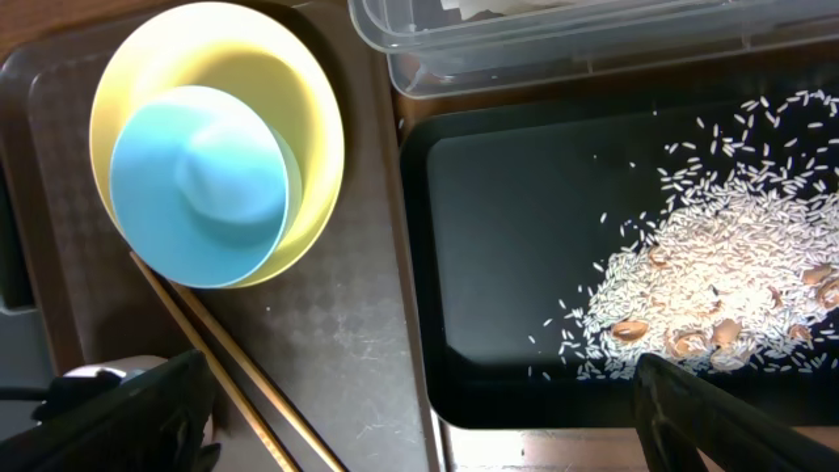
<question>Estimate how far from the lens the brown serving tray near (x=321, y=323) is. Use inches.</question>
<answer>12 in</answer>
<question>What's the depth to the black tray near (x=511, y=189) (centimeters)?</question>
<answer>27 cm</answer>
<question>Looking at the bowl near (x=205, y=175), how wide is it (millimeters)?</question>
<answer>116 mm</answer>
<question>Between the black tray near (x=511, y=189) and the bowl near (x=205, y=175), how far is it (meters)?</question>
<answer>0.21 m</answer>
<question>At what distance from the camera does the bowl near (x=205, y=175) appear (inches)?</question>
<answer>12 in</answer>
